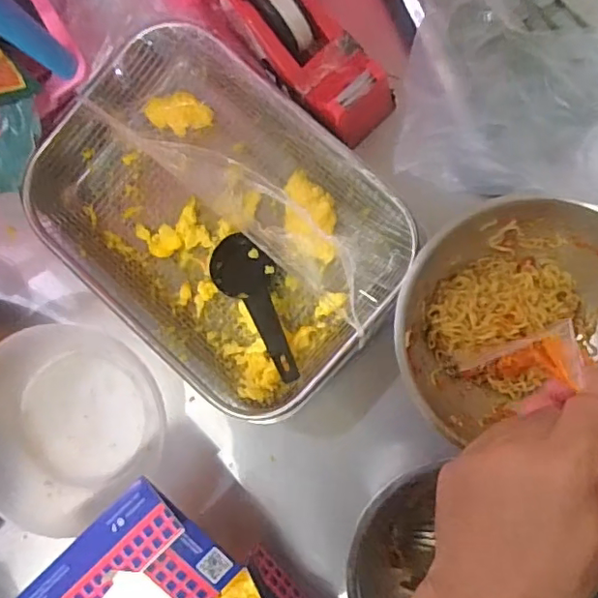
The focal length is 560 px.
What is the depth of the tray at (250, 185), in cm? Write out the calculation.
Endpoints: (87, 85), (353, 353)
Physical size ≈ 31.3 cm
Apparent size = sqrt((353 - 87)^2 + (353 - 85)^2) = 378 px
Depth = focal length * physical size / apparent size = 560 * 31.3 / 378 = 46.4 cm
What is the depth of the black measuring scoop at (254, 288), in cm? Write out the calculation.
Endpoints: (212, 251), (300, 375)
Physical size ≈ 12.6 cm
Apparent size = sqrt((300 - 212)^2 + (375 - 251)^2) = 152 px
Depth = focal length * physical size / apparent size = 560 * 12.6 / 152 = 46.4 cm
